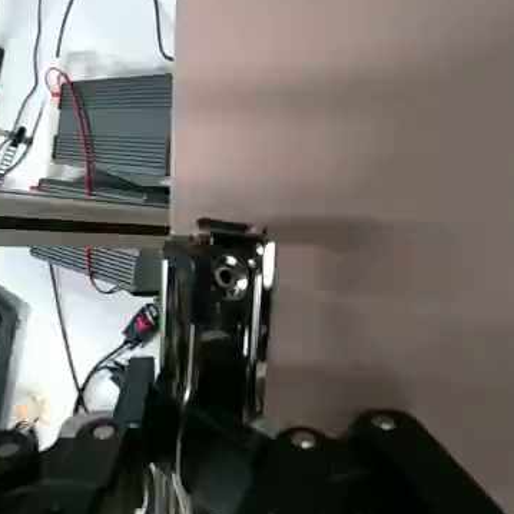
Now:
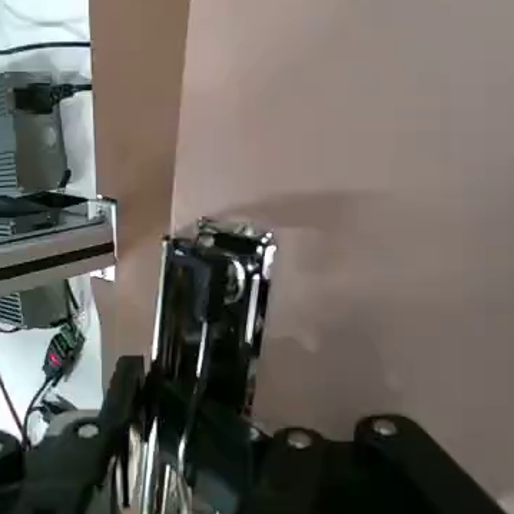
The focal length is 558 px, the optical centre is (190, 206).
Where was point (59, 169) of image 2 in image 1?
hidden
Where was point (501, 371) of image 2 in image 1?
out of view
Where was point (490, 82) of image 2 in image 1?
out of view
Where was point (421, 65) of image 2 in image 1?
out of view
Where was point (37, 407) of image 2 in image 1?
[106, 366]
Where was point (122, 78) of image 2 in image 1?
hidden
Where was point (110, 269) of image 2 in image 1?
hidden
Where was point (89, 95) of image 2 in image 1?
hidden
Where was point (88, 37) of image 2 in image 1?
hidden
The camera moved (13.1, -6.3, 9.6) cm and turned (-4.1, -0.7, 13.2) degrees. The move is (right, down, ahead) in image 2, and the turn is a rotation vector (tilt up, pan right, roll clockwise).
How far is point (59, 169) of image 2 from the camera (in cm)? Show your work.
Match in image 1: hidden, so can't triangulate
Estimated depth ≈ 57.0 cm
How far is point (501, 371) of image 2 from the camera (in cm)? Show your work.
Match in image 1: out of view, so can't triangulate
Estimated depth ≈ 11.6 cm
